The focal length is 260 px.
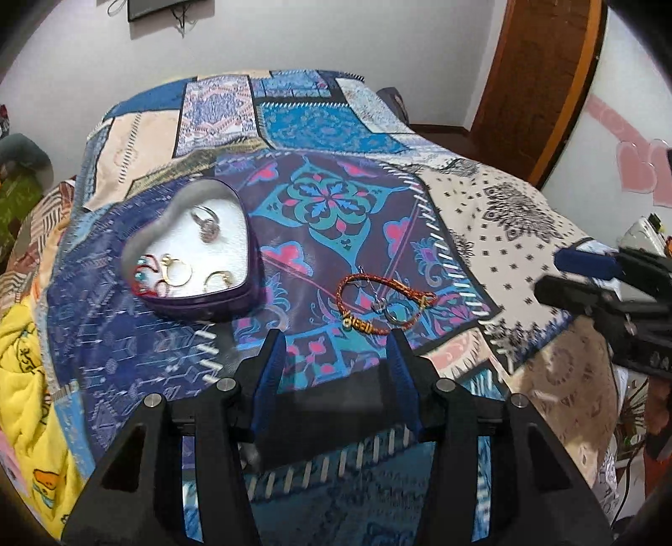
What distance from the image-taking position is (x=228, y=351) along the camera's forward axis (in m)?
0.140

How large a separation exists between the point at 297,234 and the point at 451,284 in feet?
0.436

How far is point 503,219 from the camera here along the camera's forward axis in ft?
0.733

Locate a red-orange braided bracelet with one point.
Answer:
(384,305)

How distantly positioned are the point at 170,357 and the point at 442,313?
193mm

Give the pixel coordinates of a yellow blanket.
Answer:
(25, 378)

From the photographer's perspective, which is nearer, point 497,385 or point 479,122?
point 497,385

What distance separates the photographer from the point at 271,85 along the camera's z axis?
0.494 meters

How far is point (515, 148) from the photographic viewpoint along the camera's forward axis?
1.361m

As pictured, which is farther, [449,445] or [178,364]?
[178,364]

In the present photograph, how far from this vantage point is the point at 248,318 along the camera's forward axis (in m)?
0.157

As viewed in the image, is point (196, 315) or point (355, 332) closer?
point (196, 315)

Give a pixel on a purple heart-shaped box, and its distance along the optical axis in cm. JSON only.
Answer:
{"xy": [198, 269], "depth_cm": 14.8}

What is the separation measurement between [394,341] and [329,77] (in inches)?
28.24

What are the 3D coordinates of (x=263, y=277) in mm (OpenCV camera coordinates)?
(-51, 5, 174)

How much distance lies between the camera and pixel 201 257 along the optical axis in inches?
5.98

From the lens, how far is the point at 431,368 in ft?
0.279

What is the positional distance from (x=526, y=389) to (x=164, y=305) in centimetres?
25.0

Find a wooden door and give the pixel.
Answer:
(534,80)

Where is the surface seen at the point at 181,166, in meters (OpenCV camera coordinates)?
(-0.195, -0.131, 0.262)

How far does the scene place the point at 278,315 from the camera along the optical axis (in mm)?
163
